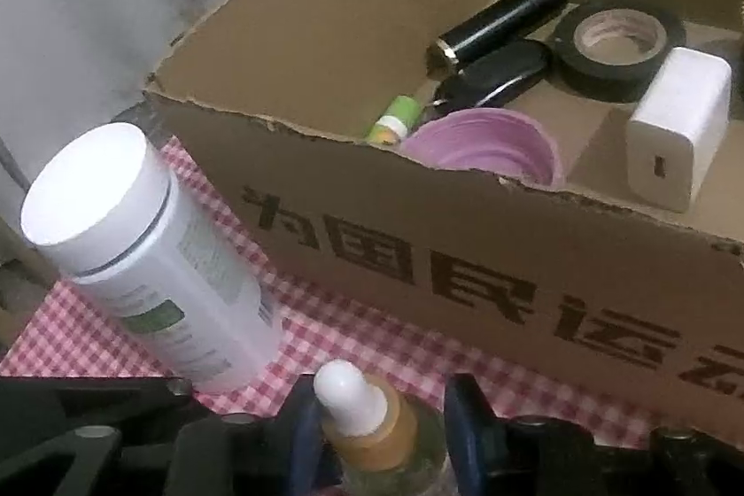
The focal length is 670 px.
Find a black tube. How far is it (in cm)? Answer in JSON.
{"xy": [503, 21], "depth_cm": 32.2}
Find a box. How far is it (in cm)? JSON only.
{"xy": [568, 300], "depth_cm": 16.6}
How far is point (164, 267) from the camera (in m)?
0.206
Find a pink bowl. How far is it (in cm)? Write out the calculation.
Location: (482, 151)
Edge pixels: (417, 129), (557, 154)
Size in the image = sqrt((557 - 417)^2 + (154 - 129)^2) = 142 px
Actual size ≈ 6.1 cm
Distance from the camera = focal length * actual size / size in the image = 670 * 6.1 / 142 = 28.8 cm
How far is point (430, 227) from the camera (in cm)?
17.3
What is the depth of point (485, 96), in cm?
30.4
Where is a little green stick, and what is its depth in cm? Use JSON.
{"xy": [393, 116], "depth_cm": 31.0}
